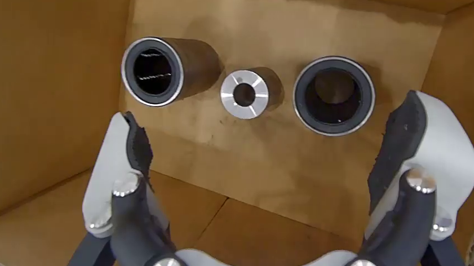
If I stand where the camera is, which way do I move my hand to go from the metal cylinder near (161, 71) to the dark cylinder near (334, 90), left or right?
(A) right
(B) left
A
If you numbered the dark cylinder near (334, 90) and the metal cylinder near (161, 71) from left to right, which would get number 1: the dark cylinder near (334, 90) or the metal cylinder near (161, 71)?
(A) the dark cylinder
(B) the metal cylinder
B
